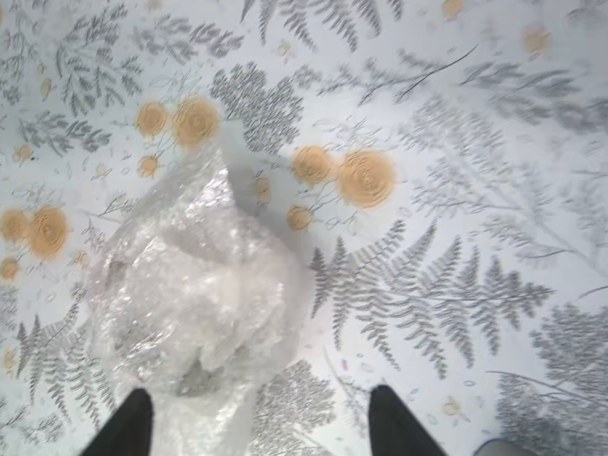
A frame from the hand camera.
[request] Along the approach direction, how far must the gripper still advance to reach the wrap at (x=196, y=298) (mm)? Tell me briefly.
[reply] 122 mm ahead.
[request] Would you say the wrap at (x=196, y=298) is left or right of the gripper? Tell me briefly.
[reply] Left, I think.
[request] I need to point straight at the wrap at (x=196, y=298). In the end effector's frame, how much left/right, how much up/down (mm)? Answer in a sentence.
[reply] You'd move 40 mm left and 73 mm down.
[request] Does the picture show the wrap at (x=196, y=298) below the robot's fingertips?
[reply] No.
